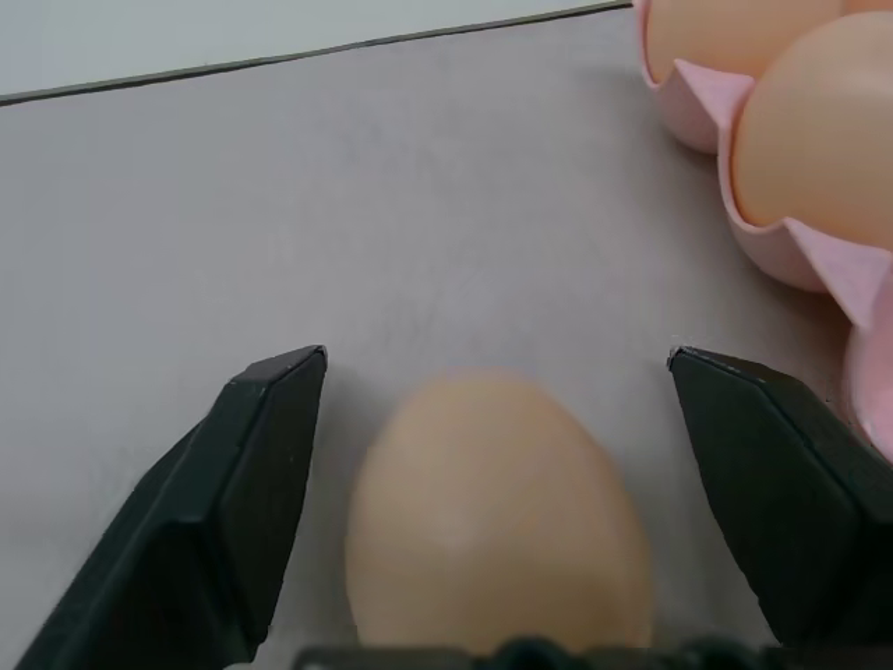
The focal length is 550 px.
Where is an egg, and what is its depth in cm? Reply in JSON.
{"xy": [494, 529], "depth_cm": 7.1}
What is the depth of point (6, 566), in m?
0.086
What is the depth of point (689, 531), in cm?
9.0
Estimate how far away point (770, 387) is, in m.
0.074
